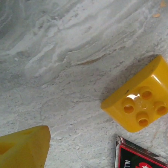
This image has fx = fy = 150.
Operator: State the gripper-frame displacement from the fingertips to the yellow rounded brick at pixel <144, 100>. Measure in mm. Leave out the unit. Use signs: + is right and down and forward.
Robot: [25, -13, 18]
